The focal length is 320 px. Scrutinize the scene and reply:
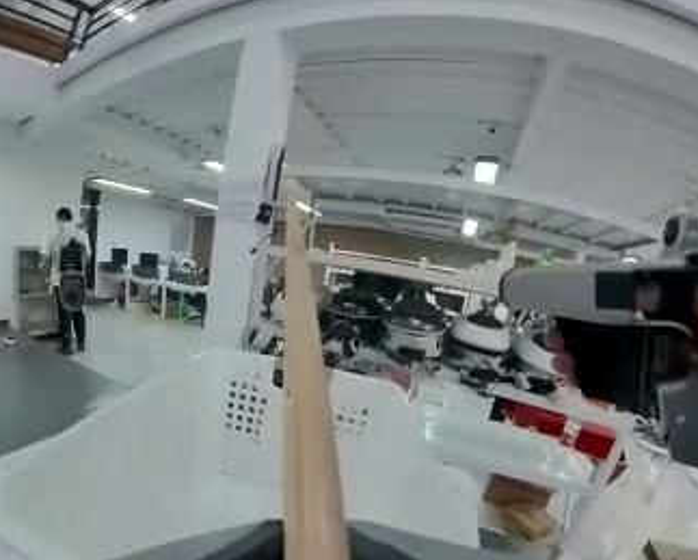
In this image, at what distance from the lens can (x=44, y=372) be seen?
6.609ft

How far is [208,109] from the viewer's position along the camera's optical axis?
317.1 centimetres

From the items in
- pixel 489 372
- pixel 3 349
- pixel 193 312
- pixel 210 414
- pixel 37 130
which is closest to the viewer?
pixel 210 414

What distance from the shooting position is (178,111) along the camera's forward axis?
10.504 ft

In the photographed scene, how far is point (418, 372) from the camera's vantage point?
1435 mm

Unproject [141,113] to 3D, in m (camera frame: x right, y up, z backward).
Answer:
(-2.181, 1.974, -3.173)

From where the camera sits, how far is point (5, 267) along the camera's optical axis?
2.747 m

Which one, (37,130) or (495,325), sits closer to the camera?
(495,325)

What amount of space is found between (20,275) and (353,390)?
15.621 ft

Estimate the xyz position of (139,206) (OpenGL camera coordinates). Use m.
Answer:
(-3.435, 1.401, -4.945)

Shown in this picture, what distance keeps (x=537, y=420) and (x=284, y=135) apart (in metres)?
2.324

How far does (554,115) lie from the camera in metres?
2.421

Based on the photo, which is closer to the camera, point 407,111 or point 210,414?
point 210,414

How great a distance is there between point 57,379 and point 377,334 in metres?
2.615

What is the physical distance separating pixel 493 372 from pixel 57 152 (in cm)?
514.8

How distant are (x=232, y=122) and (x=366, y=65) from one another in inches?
47.92

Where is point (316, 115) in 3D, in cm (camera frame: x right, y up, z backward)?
(-28.5, 164.0, -322.6)

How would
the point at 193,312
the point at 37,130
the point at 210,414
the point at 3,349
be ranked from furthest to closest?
the point at 193,312
the point at 37,130
the point at 3,349
the point at 210,414

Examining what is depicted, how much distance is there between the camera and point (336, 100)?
9.542 ft

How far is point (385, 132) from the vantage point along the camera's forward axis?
3.416 metres

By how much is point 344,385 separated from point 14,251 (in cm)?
466.2

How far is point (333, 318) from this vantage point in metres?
1.613

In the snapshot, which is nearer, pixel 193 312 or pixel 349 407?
pixel 349 407
